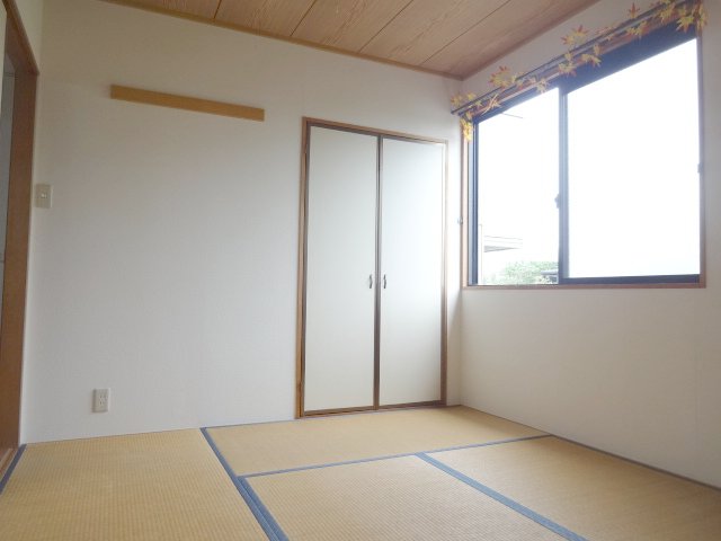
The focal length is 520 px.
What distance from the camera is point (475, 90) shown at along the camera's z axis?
375 cm

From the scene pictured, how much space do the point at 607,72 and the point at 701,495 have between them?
210 centimetres

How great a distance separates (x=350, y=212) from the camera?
345cm

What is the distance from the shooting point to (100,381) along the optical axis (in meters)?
2.81

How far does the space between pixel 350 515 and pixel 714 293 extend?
1757mm

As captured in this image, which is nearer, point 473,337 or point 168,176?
point 168,176

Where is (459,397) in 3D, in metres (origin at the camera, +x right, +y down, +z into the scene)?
(0.72, 0.92, 3.78)

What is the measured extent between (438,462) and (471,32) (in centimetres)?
251

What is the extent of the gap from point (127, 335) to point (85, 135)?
111 centimetres

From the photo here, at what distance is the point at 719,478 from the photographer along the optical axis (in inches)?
85.0

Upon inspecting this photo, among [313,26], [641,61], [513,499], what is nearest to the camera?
[513,499]

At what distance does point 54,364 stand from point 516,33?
3.26m

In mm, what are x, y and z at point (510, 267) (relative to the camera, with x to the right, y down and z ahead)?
(1008, -19, 3480)

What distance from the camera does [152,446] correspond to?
263cm

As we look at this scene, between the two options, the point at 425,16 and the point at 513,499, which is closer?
the point at 513,499

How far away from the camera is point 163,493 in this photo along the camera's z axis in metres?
2.05

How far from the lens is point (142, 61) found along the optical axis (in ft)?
9.70

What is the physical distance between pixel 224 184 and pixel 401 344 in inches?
62.1

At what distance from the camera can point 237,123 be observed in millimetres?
3160

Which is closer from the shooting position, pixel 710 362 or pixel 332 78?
pixel 710 362

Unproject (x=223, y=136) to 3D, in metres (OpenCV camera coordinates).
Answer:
(-0.82, -0.80, 3.12)

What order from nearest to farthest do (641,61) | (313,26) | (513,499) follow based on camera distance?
(513,499) → (641,61) → (313,26)

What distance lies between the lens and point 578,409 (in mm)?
2816
